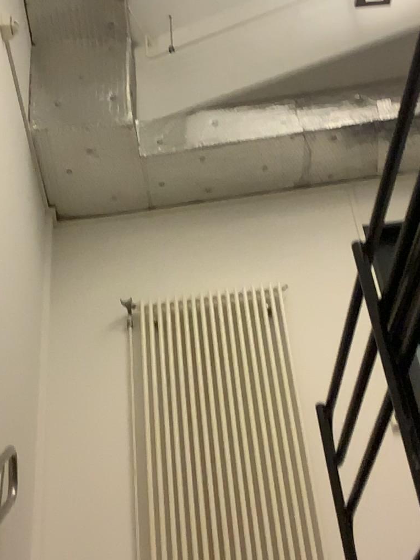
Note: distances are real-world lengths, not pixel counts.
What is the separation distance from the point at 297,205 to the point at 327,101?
609 millimetres

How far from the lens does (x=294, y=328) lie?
14.7ft

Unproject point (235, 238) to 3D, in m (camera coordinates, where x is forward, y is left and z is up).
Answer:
(4.87, -0.14, 0.23)

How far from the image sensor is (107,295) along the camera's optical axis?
15.6ft

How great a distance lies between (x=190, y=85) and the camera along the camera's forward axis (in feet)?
16.0

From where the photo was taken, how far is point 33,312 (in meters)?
4.71

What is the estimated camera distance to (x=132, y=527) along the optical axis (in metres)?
4.03

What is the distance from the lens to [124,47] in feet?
15.8

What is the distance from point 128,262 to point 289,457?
1.45 m

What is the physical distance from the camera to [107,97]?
4.61 meters

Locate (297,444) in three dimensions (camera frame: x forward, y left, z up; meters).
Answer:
(4.09, -0.40, -0.75)

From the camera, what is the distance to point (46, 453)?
4.33 metres

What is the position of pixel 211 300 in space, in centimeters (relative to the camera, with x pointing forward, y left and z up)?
(463, 0, -10)

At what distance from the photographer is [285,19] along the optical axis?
4844 millimetres
